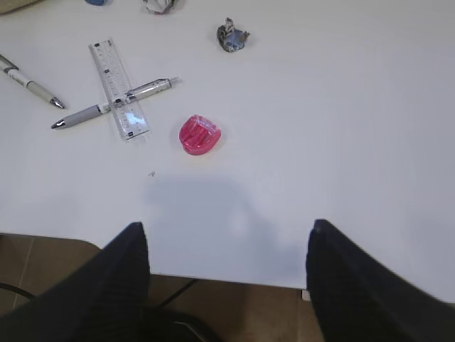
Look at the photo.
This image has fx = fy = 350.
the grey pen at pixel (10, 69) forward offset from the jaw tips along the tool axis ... 32.7 centimeters
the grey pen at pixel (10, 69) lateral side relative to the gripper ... left
